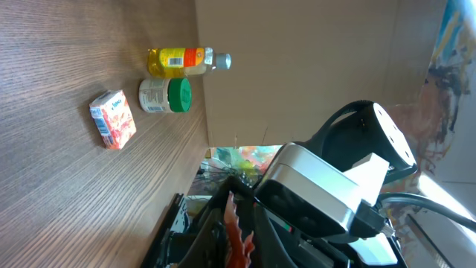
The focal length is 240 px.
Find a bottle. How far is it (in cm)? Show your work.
Location: (175, 62)
Opposite edges: (148, 62), (230, 62)
Apparent span = 230 - 148 = 82 px
Real span ≈ 16.5 cm
Depth = focal length · real span / apparent span = 240 · 16.5 / 82 = 48.3 cm
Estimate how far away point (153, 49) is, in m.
0.498
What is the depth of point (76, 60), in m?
0.299
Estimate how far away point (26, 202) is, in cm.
23.6
